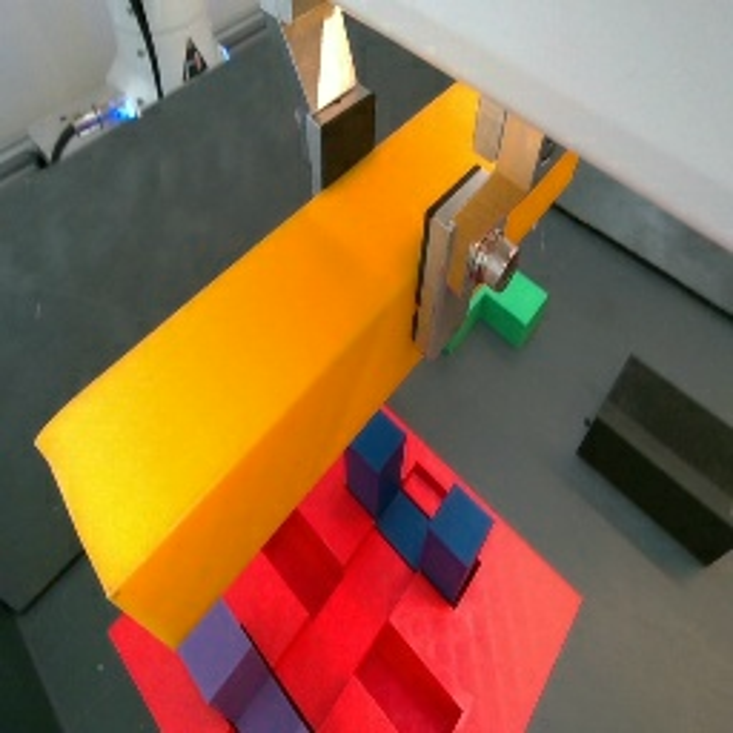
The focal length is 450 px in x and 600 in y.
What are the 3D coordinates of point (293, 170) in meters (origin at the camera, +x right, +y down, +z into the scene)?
(-0.068, -0.157, 0.470)

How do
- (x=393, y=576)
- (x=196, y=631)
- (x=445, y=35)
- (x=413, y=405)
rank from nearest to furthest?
(x=445, y=35)
(x=196, y=631)
(x=393, y=576)
(x=413, y=405)

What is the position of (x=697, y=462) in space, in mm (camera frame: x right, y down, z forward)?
(306, 63, 400)

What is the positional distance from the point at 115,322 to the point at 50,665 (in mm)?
206

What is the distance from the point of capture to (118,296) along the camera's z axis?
382 millimetres

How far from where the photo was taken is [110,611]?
1.164 ft

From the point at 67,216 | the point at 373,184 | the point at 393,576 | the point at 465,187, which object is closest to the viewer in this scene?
the point at 465,187

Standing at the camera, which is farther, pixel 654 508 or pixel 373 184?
pixel 654 508

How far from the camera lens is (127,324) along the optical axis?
38.6cm

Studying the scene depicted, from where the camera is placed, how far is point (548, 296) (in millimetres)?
470

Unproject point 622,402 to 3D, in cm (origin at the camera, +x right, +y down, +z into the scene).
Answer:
(25.5, 2.4, 42.9)

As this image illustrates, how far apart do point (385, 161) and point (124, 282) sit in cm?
31.2

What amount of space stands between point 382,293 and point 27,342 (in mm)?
344

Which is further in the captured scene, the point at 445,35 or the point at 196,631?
the point at 196,631

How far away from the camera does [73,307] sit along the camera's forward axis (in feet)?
1.193

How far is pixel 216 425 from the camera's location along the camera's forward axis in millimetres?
108

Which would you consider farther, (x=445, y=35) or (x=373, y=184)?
(x=373, y=184)

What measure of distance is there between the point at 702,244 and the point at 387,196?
0.519 metres

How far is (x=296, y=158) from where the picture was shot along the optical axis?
0.472 meters

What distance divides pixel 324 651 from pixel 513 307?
12.16 inches

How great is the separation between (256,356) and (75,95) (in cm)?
84.8

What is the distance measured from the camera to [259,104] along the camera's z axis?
1.473 ft

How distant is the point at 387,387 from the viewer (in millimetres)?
150
